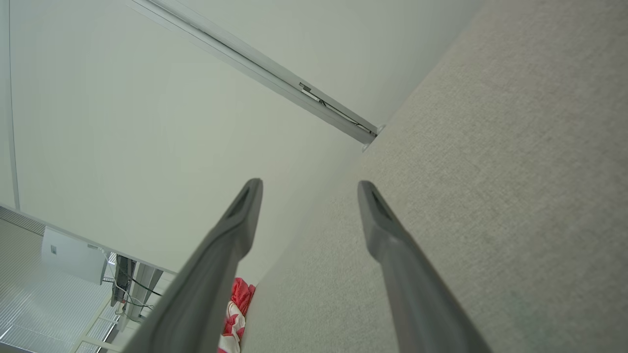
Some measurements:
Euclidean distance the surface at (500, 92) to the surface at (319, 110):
20 inches.
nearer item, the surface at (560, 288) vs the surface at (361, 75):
The surface at (560, 288).
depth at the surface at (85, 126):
28 inches.
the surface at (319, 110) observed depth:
26 inches.
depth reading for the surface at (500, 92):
8 inches.
